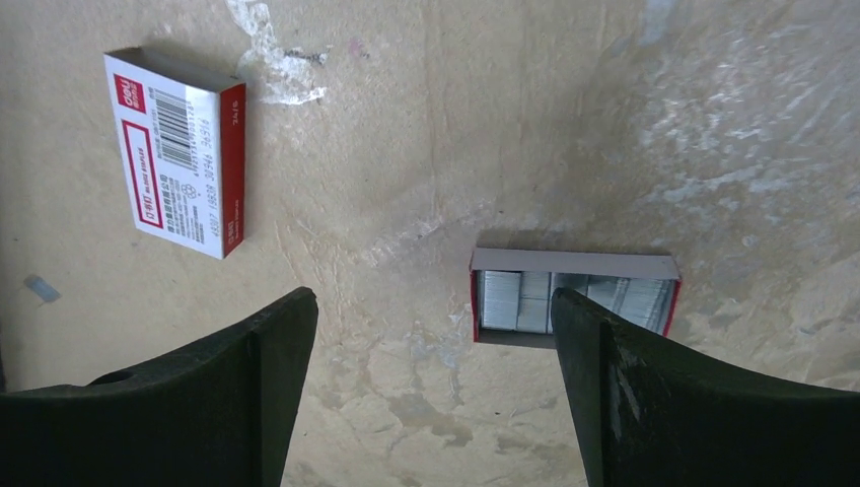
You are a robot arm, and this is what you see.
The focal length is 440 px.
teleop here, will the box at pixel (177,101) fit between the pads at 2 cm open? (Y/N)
N
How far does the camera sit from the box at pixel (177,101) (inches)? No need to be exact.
5
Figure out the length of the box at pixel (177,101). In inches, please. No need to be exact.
3
